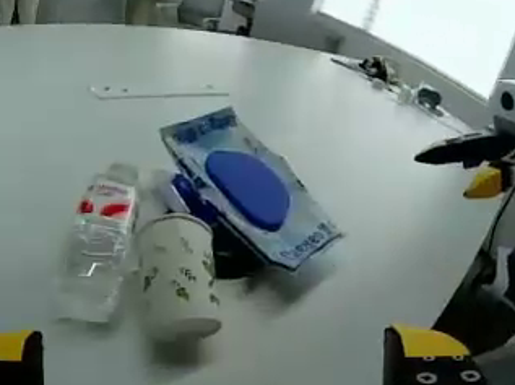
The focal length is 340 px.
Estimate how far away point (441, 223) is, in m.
0.52
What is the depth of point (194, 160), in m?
0.37
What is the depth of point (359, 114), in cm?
89.4
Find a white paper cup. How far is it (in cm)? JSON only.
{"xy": [179, 301], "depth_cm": 22.0}
